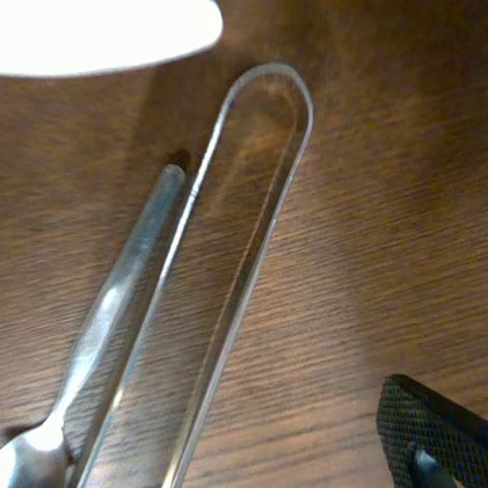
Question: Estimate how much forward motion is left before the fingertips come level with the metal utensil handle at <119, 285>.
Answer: 4.6 centimetres

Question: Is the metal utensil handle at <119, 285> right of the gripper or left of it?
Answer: Left

